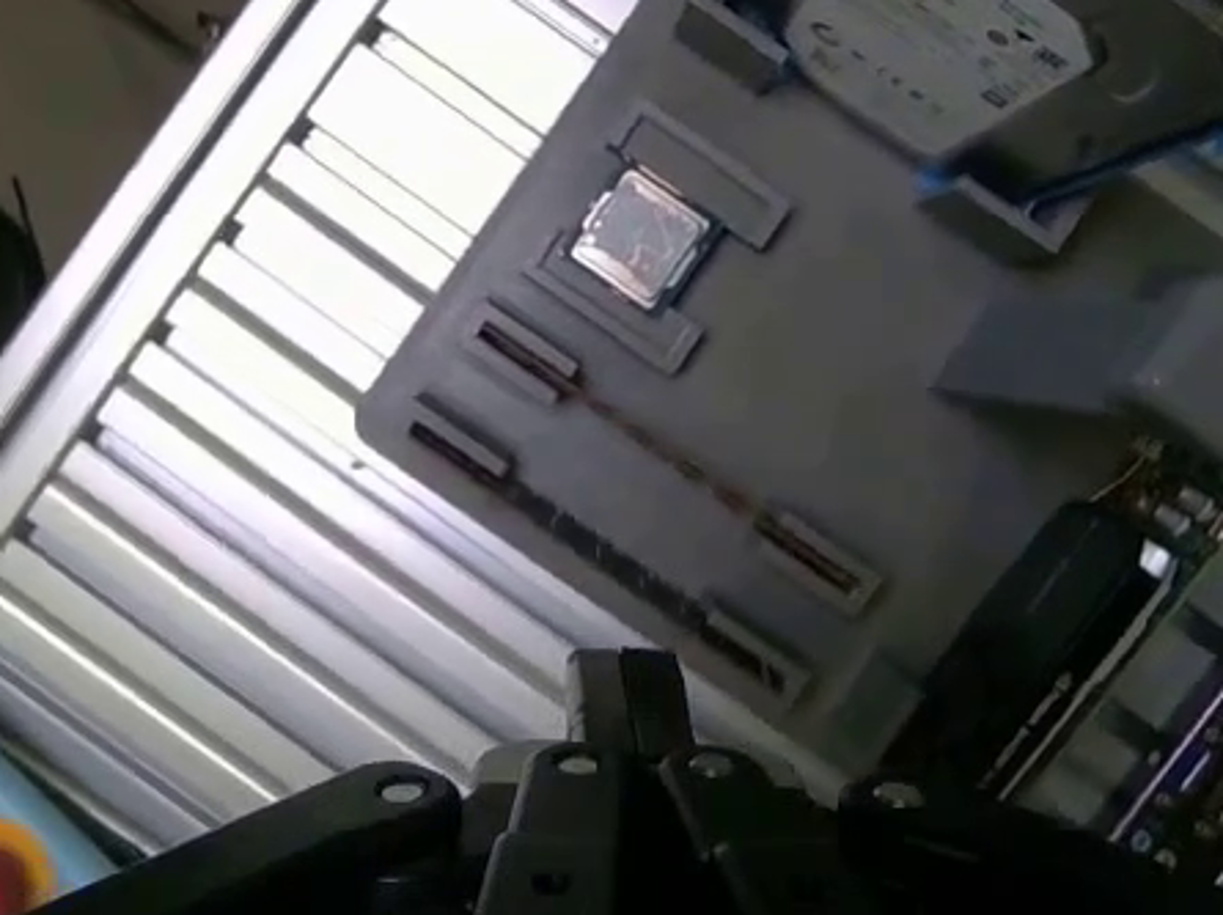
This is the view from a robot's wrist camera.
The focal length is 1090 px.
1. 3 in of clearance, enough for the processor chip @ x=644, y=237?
Yes
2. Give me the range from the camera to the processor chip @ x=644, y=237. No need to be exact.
Somewhere near 33 cm.
